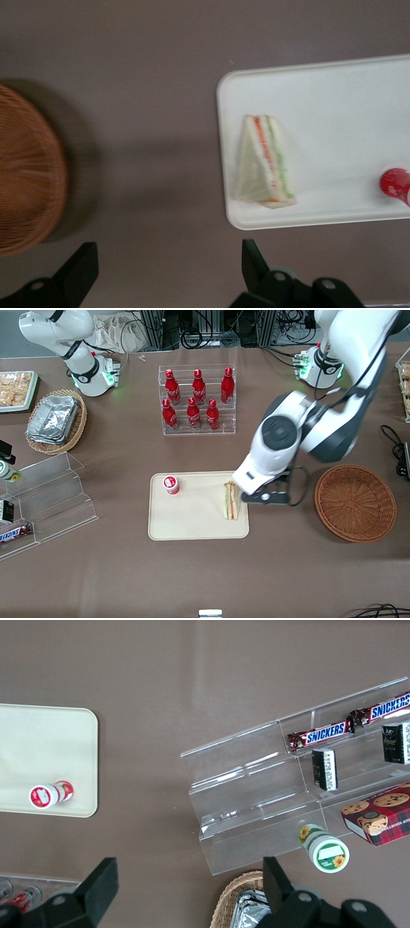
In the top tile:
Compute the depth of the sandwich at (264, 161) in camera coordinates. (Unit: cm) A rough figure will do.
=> 42
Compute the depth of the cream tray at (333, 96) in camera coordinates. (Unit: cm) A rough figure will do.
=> 39
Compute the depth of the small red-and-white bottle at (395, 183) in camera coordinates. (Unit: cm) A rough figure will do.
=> 38
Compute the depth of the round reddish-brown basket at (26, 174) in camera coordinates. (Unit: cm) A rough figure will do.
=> 43
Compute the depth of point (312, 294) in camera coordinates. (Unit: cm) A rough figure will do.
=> 10
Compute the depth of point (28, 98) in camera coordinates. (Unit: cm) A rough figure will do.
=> 41
